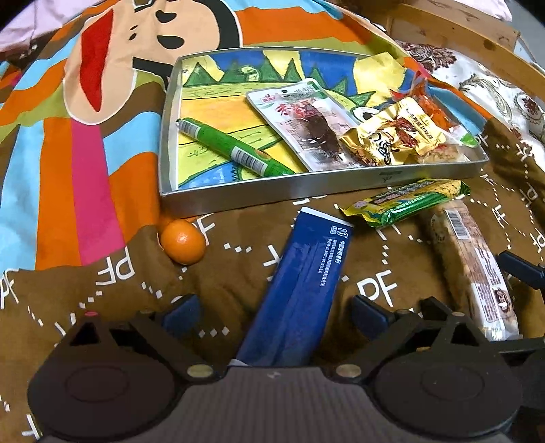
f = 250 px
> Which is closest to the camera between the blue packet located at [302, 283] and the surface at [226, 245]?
the blue packet located at [302, 283]
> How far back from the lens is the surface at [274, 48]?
~28.4 centimeters
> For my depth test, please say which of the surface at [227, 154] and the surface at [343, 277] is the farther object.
the surface at [227, 154]
